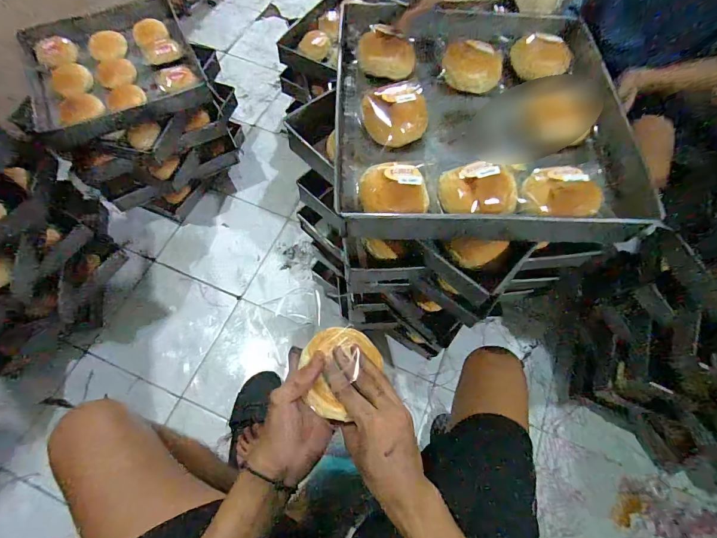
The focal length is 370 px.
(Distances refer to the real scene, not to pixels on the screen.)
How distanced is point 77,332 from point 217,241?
18.28 inches

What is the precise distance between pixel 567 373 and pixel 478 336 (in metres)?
0.27

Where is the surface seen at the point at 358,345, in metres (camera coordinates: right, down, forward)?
(0.001, 0.089, 0.425)

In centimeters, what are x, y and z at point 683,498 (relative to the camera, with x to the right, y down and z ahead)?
(86.8, 61.3, 96.9)

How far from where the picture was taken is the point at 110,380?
1.05 m

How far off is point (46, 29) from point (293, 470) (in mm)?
1461

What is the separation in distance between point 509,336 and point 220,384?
86.0 cm

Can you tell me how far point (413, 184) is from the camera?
0.47m

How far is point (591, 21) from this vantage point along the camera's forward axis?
0.63 metres

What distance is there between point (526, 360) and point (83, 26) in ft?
5.52

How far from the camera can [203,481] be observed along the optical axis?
0.55 m

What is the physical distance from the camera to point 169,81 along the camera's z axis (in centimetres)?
100.6

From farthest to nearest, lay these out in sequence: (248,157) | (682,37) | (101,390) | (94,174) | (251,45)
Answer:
(251,45)
(248,157)
(94,174)
(101,390)
(682,37)

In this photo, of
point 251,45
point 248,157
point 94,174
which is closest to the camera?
point 94,174

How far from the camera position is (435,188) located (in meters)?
0.52

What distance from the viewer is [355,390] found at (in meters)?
0.38

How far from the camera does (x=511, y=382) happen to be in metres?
0.62

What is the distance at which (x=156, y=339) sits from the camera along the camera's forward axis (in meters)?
1.11

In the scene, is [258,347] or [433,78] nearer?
[433,78]

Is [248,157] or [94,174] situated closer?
[94,174]

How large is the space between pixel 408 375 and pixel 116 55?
129.3 cm

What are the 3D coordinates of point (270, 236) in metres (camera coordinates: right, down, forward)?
(-0.295, -0.109, 1.244)

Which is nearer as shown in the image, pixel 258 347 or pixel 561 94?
pixel 561 94
